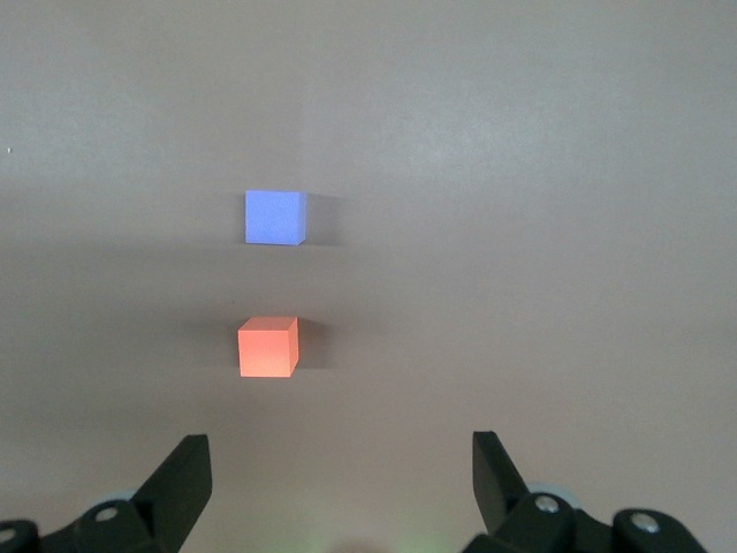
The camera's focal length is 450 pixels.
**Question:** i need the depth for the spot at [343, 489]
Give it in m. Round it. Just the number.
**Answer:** 0.65

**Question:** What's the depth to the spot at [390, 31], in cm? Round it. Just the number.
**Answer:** 51

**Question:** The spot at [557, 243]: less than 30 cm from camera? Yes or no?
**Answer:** no

